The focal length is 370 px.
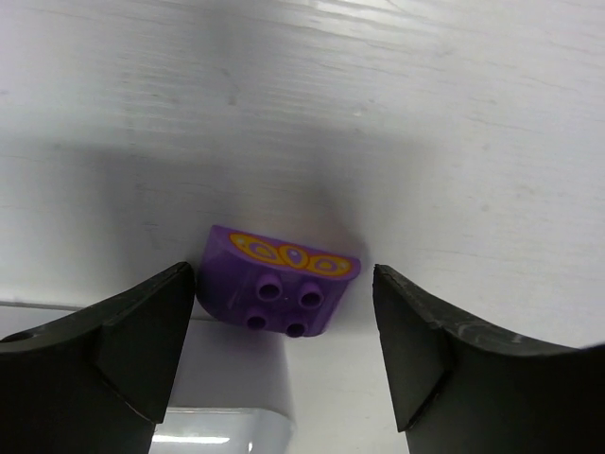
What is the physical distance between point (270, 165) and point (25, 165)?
8.0 centimetres

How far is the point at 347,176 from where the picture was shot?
13.6 centimetres

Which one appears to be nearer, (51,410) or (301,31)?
(51,410)

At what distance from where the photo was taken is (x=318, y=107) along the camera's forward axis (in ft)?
0.397

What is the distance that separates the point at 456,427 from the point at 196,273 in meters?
0.109

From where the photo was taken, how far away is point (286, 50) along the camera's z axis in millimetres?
111

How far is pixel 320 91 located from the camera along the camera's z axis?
0.389 feet

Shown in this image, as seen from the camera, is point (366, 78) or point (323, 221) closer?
point (366, 78)

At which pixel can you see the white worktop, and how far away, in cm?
(454, 142), 13.4 cm

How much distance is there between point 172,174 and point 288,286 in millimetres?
56

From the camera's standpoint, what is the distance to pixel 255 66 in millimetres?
112

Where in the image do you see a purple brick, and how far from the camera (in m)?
(279, 279), 0.130 m

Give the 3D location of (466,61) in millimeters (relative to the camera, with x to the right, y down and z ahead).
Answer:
(55, -55, 119)

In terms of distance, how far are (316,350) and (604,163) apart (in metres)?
0.148

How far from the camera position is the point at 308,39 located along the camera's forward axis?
4.33 inches

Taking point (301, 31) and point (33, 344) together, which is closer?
point (33, 344)

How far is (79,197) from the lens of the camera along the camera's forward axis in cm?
12.7

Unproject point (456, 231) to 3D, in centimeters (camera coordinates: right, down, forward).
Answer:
(6.8, 0.0, 15.6)

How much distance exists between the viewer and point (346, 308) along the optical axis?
172mm
